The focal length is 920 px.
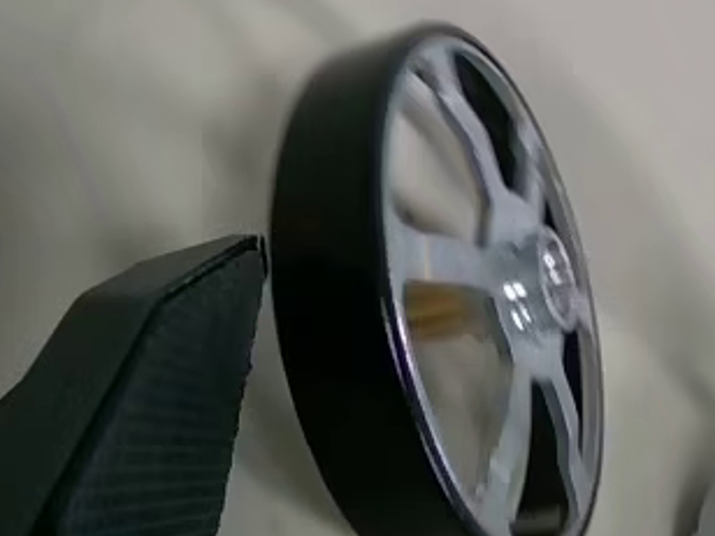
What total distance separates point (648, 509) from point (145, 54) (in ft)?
0.501

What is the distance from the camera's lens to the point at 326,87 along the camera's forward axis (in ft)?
0.448

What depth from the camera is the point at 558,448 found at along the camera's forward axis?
0.495 feet

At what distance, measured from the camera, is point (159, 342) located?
3.00 inches

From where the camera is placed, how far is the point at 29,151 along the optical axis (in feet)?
0.410

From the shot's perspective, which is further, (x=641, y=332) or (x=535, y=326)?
(x=641, y=332)

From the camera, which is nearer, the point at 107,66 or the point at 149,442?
the point at 149,442

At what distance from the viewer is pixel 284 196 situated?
125mm

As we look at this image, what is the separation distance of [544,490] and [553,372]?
0.78 inches

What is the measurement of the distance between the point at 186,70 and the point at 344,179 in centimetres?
4.6

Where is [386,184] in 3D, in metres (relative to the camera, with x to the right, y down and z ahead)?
(0.004, -0.011, 0.119)

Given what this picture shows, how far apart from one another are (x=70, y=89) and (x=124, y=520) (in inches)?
3.13

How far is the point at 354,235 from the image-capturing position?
4.39 inches

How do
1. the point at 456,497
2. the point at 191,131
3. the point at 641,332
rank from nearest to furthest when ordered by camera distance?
1. the point at 456,497
2. the point at 191,131
3. the point at 641,332

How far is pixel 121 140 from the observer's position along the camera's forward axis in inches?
5.39

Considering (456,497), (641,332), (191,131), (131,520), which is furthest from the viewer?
(641,332)

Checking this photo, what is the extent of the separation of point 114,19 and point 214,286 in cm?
7.0

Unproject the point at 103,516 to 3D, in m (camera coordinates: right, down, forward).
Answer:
(-0.017, 0.017, 0.067)

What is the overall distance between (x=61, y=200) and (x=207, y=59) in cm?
4.2

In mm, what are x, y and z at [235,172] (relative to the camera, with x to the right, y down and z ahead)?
(-19, -16, 152)

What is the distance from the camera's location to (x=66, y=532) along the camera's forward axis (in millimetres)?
63

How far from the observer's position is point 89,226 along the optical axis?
12.8 centimetres
